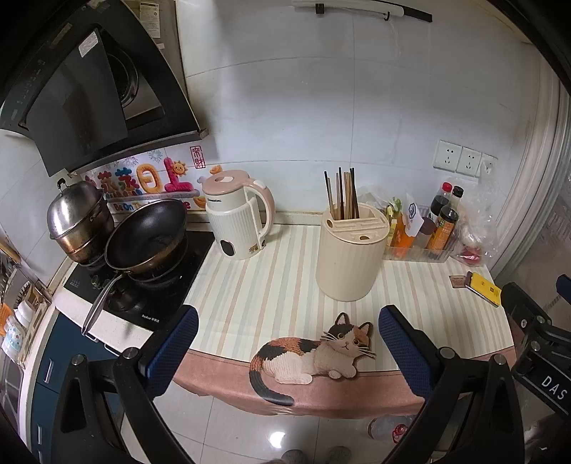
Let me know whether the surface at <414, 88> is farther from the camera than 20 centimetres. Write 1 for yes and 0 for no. 1
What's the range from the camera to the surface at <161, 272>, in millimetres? It's roughly 540 millimetres from the lens.
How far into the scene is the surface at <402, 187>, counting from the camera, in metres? Estimated at 0.596 metres.
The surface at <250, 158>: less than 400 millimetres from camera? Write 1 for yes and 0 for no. 0
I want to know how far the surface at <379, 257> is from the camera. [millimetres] I'd estimate 447 millimetres.
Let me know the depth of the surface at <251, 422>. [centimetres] 86.8 centimetres or so.
